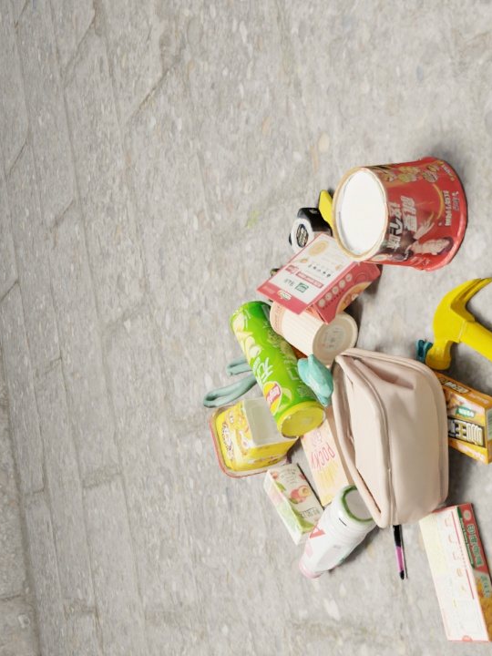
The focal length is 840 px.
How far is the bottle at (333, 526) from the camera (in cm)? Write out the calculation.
Opposite edges: (365, 503), (301, 572)
True size across the line of sight ≈ 13.4 cm
Apparent size = √((365 - 301)² + (572 - 503)²) = 94 px
Distance = focal length × true size / apparent size = 840 × 13.4 / 94 = 119.7 cm
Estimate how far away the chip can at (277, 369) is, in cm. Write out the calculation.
Opposite edges: (242, 304), (308, 431)
True size across the line of sight ≈ 21.0 cm
Apparent size = √((308 - 242)² + (431 - 304)²) = 143 px
Distance = focal length × true size / apparent size = 840 × 21.0 / 143 = 123.4 cm
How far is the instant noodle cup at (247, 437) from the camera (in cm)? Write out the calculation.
Opposite edges: (219, 464), (297, 438)
True size across the line of sight ≈ 12.6 cm
Apparent size = √((297 - 219)² + (464 - 438)²) = 82 px
Distance = focal length × true size / apparent size = 840 × 12.6 / 82 = 129.1 cm
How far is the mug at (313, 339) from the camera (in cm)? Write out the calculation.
Opposite edges: (269, 321), (358, 333)
True size across the line of sight ≈ 12.6 cm
Apparent size = √((358 - 269)² + (333 - 321)²) = 90 px
Distance = focal length × true size / apparent size = 840 × 12.6 / 90 = 117.6 cm
